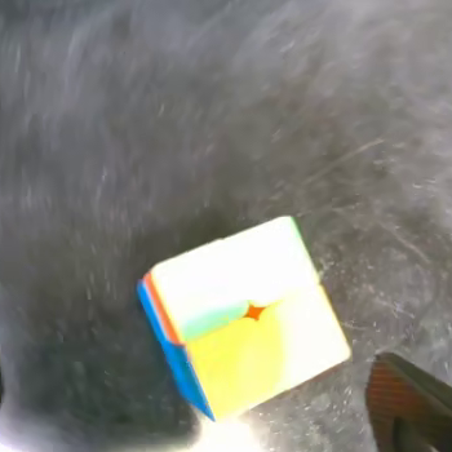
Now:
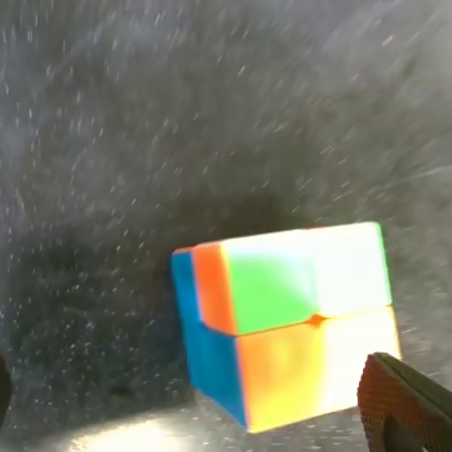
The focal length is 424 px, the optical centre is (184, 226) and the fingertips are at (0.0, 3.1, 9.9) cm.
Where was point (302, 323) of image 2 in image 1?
[242, 317]
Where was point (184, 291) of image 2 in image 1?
[151, 315]
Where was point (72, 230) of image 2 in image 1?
[43, 287]
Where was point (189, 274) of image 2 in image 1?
[148, 300]
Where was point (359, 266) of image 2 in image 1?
[281, 256]
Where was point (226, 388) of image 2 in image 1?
[194, 390]
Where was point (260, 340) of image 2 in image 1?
[206, 342]
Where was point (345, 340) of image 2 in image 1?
[285, 323]
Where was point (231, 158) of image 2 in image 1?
[171, 188]
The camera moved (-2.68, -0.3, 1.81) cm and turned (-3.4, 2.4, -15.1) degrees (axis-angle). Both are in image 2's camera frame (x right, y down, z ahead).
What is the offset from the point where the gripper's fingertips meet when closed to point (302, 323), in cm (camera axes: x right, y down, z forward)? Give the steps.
Match in image 1: (242, 317)
Lens distortion: small
With the camera's turn undone = (242, 317) rotated by (3.4, -2.4, 15.1) degrees = (202, 300)
Parallax in x = 202 − 302 = -100 px
Pixels from centre = 202 − 184 = 18 px
Depth = (focal length × move right − pixels from centre × move ahead) / parallax = (424 × (-2.68) − 18 × 1.81) / (-100) = (-1136.32 − 32.58) / (-100) = -1168.9 / (-100) = 11.7 cm
Right of the camera = (x − centre x) × depth / focal length = (302 − 184) × 11.7 / 424 = 3.3 cm
Down from the camera = (y − centre y) × depth / focal length = (323 − 226) × 11.7 / 424 = 2.7 cm
Offset = (right, down, depth) − fingertips = (3.3, 2.7, 11.7) − (0.0, 3.1, 9.9) = (3.3, -0.4, 1.8) cm
Between the fingers? no
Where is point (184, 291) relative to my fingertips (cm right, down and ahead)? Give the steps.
Match in image 1: (151, 315)
Lens distortion: small
With the camera's turn undone = (151, 315) rotated by (3.4, -2.4, 15.1) degrees = (115, 276)
Parallax in x = 115 − 184 = -69 px
Pixels from centre = 115 − 184 = -69 px
Depth = (focal length × move right − pixels from centre × move ahead) / parallax = (424 × (-2.68) − (-69) × 1.81) / (-69) = (-1136.32 − (-124.89)) / (-69) = -1011.43 / (-69) = 14.7 cm
Right of the camera = (x − centre x) × depth / focal length = (184 − 184) × 14.7 / 424 = 0.0 cm
Down from the camera = (y − centre y) × depth / focal length = (291 − 226) × 14.7 / 424 = 2.3 cm
Offset = (right, down, depth) − fingertips = (0.0, 2.3, 14.7) − (0.0, 3.1, 9.9) = (0.0, -0.8, 4.8) cm
Between the fingers? no
